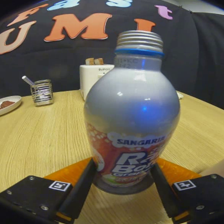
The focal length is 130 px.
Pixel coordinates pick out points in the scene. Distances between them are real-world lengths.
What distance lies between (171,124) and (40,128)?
0.240 metres

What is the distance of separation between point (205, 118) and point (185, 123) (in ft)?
0.327

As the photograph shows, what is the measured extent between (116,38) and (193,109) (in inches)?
20.42

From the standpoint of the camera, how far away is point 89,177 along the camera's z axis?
0.092 metres

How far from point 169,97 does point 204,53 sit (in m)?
1.050

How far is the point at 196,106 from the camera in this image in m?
0.367

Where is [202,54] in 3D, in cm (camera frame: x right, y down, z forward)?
(69.4, -61.0, 60.3)

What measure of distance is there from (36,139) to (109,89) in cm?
19.8

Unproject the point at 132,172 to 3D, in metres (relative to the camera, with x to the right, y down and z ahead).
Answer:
(0.015, 0.065, 0.084)

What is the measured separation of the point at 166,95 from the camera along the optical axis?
5.8 centimetres

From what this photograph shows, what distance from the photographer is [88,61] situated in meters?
0.352

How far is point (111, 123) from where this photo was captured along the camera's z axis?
0.061m

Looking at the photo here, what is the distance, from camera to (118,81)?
60mm

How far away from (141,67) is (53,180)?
120mm

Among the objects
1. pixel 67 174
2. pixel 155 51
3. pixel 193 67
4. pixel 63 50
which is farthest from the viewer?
pixel 193 67

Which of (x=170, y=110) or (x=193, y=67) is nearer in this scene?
(x=170, y=110)

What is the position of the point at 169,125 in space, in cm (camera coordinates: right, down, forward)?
(3.1, 0.9, 6.2)

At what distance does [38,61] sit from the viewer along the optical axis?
0.400 meters

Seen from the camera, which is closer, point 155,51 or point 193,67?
point 155,51

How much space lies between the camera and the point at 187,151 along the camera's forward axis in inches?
6.23

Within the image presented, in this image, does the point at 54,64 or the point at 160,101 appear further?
the point at 54,64

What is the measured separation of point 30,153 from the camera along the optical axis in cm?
14.4

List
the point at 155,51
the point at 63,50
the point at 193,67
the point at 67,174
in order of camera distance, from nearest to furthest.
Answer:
the point at 155,51 < the point at 67,174 < the point at 63,50 < the point at 193,67
